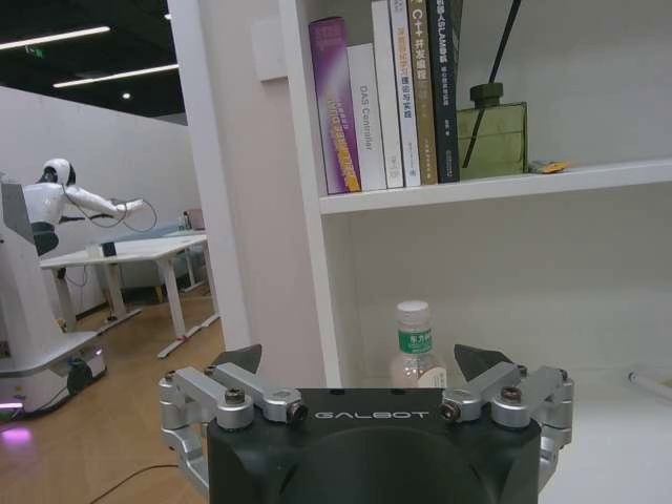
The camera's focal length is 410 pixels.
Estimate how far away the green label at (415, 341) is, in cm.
48.7
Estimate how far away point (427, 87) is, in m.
0.47
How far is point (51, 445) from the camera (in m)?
2.01
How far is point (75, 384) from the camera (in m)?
2.47
